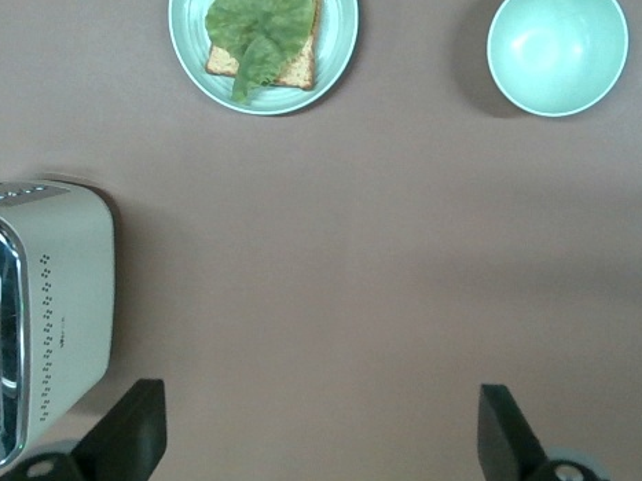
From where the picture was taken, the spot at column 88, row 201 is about 60 cm away.
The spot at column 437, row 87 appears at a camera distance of 56 cm.
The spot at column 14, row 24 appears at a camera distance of 60 cm.
